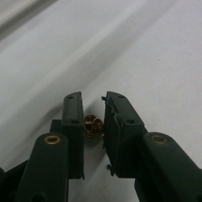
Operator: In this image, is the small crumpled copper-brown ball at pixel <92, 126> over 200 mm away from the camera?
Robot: No.
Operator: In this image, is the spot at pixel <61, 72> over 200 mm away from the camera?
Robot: No.
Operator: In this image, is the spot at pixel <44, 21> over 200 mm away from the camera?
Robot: No.
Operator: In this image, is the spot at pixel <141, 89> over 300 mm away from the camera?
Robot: No.
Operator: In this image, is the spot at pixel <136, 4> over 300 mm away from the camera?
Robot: No.
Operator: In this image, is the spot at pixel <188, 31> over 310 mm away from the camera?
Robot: No.
